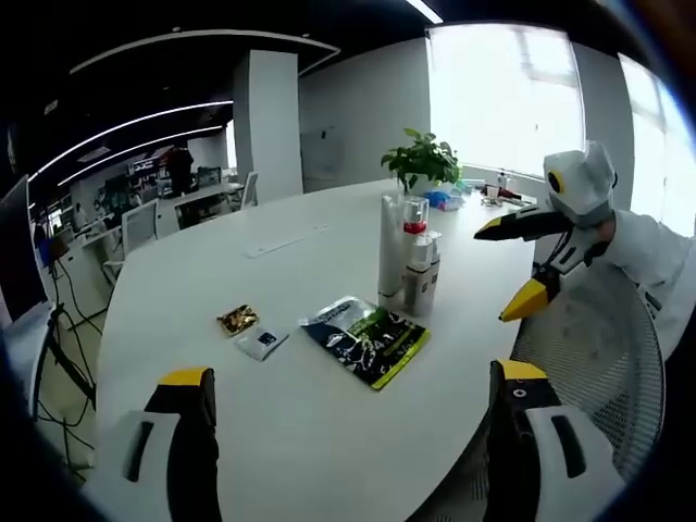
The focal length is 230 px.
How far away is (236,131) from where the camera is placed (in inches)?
101.88

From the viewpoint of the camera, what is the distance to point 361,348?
0.943 feet

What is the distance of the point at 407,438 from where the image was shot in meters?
0.175

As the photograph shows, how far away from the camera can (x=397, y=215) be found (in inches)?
11.69

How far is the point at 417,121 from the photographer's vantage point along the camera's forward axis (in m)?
2.253

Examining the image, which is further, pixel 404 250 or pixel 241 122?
pixel 241 122

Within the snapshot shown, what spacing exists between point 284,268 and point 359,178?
2.887 m

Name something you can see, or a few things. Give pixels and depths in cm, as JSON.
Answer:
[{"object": "tall white tube", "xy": [389, 245], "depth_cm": 30.4}, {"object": "potted plant", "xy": [422, 161], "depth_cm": 97.3}, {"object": "small white sachet", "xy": [261, 342], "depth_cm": 30.2}, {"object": "white round table", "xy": [271, 273], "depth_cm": 47.8}, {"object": "red collar", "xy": [414, 221], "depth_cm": 33.6}, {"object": "shorter white bottle", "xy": [422, 276], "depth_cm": 30.8}]

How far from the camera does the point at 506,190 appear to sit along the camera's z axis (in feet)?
3.859

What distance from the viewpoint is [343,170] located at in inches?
128.21

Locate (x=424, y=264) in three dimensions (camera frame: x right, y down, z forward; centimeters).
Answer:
(9.8, 0.5, 30.3)

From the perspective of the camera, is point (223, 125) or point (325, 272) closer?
point (325, 272)

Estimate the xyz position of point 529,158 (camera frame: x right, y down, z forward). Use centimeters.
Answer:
(173.9, -101.4, 160.6)

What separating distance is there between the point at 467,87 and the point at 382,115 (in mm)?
1159

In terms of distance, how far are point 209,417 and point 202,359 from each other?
0.881ft

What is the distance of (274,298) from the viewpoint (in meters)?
0.397

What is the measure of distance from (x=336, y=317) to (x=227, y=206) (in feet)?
10.731

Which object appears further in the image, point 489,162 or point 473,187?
point 489,162
